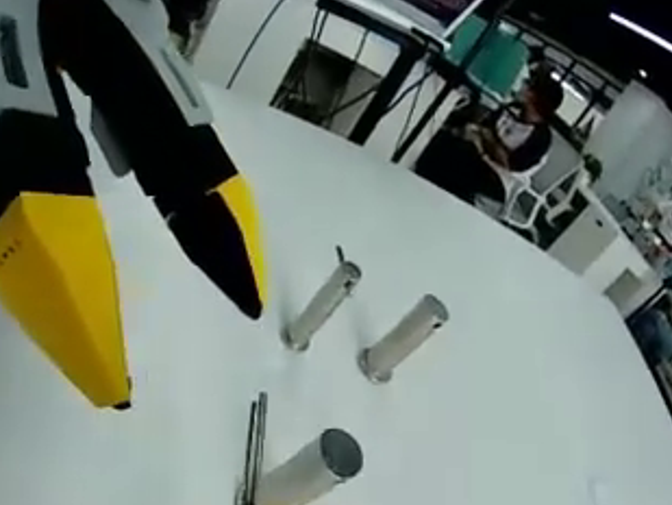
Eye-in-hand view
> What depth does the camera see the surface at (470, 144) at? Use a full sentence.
From the viewpoint of this photo, the surface at (470, 144) is 225.8 centimetres away.
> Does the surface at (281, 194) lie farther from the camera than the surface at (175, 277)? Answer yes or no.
yes
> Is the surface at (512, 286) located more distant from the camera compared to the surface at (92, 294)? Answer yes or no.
yes
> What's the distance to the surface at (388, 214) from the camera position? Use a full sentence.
Measured from the camera, the surface at (388, 214) is 48.6 centimetres away.
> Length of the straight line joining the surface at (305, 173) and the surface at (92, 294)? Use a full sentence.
Measured in 3D, the distance from the surface at (305, 173) to the surface at (92, 294) is 37.8 centimetres.
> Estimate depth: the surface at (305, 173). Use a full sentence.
The distance from the camera to the surface at (305, 173) comes out to 44.9 centimetres.
